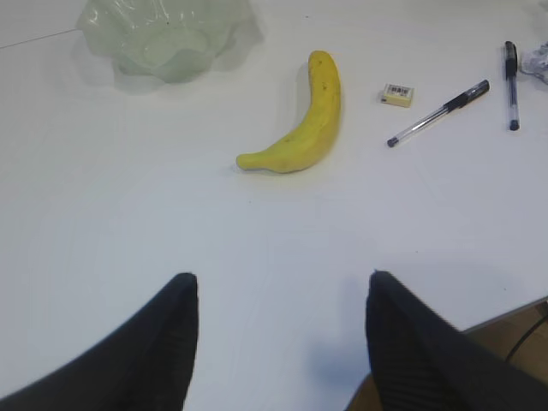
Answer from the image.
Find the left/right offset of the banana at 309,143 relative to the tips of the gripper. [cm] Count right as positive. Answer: 3.0
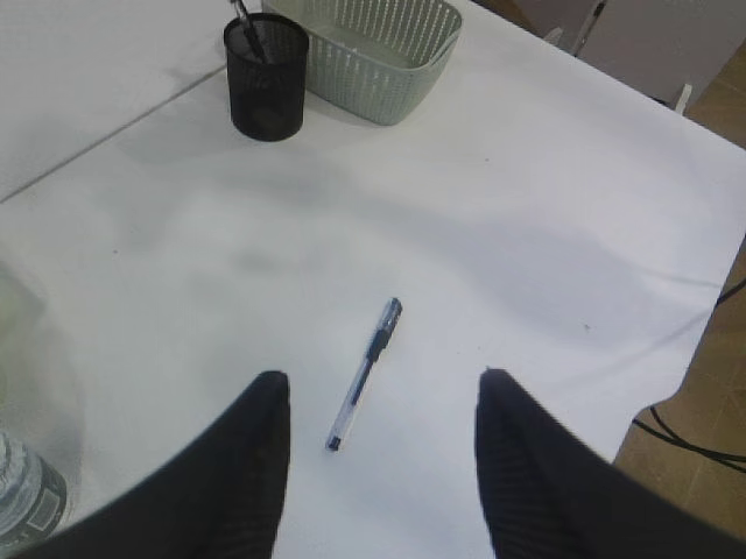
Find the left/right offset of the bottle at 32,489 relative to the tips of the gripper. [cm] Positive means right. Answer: -19.7
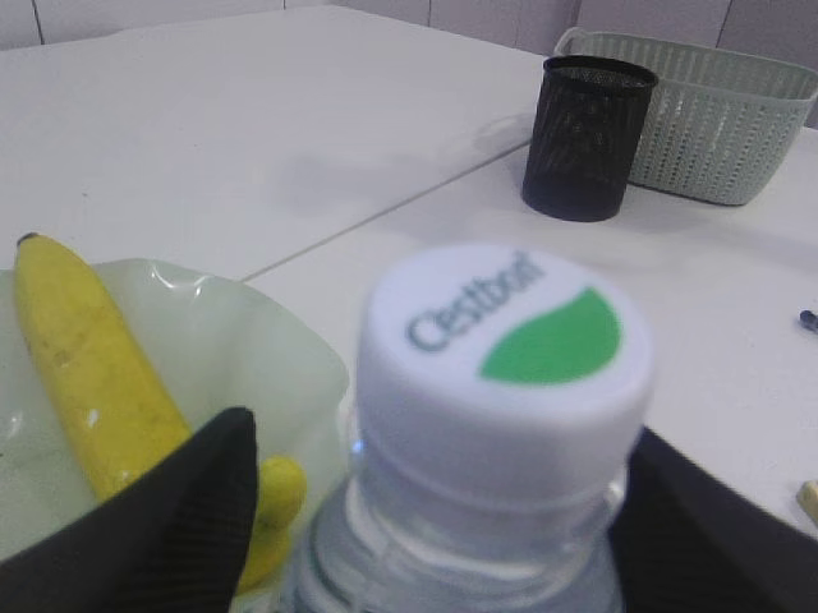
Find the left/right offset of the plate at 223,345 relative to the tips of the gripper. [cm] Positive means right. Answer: -9.0
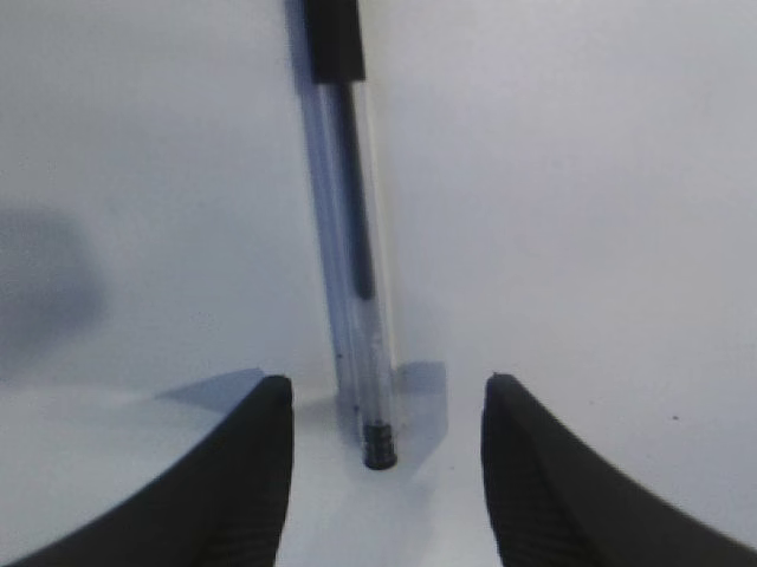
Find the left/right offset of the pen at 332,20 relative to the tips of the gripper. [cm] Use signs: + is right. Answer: -1.1
